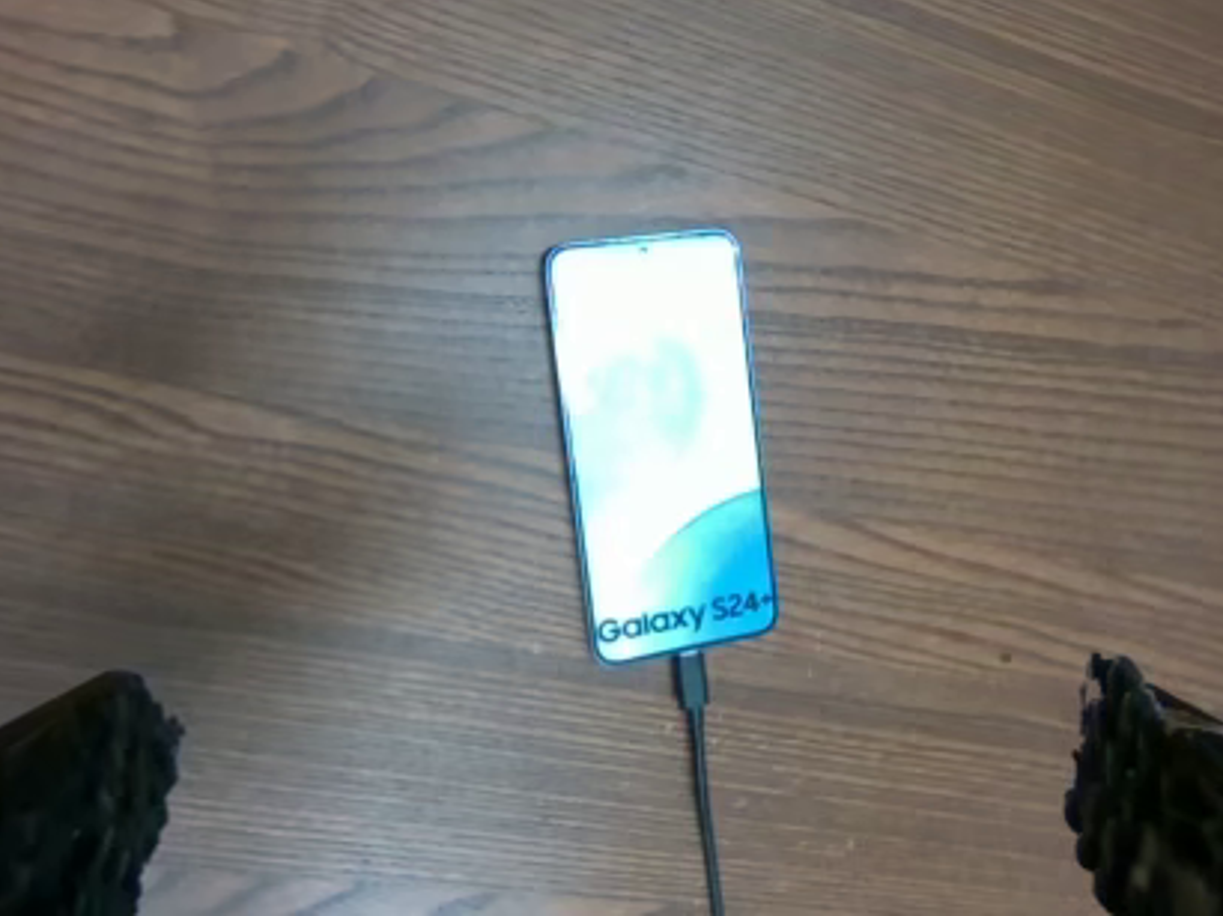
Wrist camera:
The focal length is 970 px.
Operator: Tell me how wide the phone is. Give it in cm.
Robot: Around 7.5 centimetres
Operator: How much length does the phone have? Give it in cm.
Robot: Around 15.5 centimetres
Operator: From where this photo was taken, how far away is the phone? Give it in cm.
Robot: Around 36.0 centimetres
